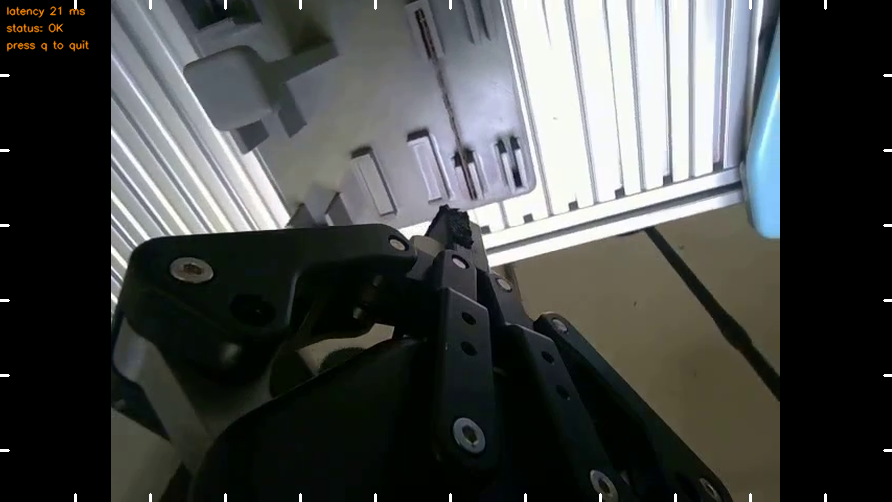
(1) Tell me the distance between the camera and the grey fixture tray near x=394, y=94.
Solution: ~0.304 metres
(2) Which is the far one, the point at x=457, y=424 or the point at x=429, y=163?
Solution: The point at x=429, y=163
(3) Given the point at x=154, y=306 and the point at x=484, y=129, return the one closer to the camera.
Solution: The point at x=154, y=306
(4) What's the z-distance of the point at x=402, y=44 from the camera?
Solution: ~0.287 metres
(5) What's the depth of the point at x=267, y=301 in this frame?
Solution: ~0.073 metres
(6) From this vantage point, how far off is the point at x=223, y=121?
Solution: ~0.181 metres
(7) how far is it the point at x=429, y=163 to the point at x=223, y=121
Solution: ~0.169 metres
